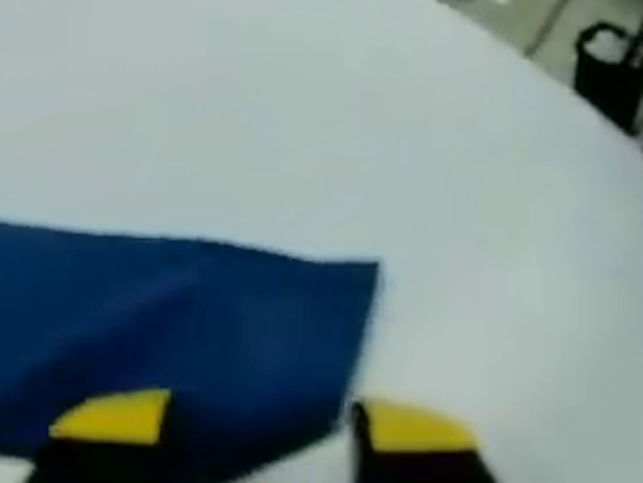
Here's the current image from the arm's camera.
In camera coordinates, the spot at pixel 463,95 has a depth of 23 cm.
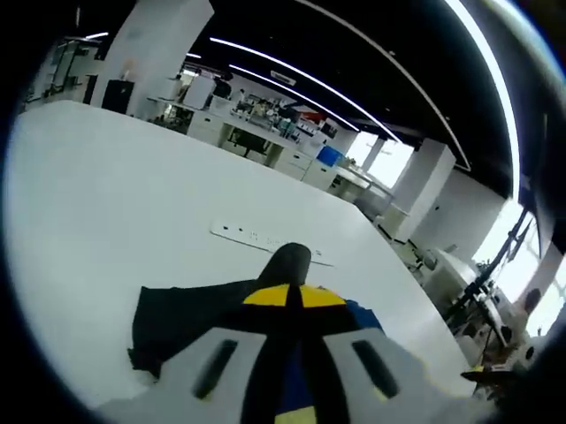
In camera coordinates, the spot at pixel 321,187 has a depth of 248 cm.
